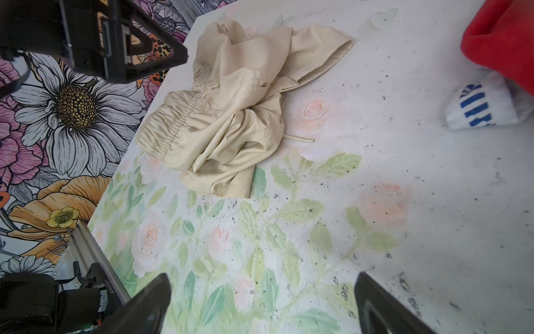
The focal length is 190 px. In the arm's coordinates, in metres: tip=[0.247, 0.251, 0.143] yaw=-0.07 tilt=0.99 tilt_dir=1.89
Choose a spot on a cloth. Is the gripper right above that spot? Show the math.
Cloth: pixel (214, 129)
Where the gripper would land: (322, 271)
Error right in the picture: about -0.096 m
Error up in the picture: about 0.155 m
Picture right, in the arm's axes = (cos(yaw), sin(yaw)) = (cos(-0.07), sin(-0.07)) = (0.998, -0.070)
Picture up, in the arm's axes = (-sin(yaw), cos(yaw)) = (0.070, 0.998)
Move = error right * picture right + error up * picture up = -0.096 * (0.998, -0.070) + 0.155 * (0.070, 0.998) = (-0.085, 0.161) m
Target = tip + move = (0.247, 0.251) + (-0.085, 0.161) = (0.162, 0.412) m
Length of the move = sqrt((-0.085)^2 + 0.161^2) = 0.182 m
Lined up (within 0.02 m)? 0.182 >= 0.02, so no
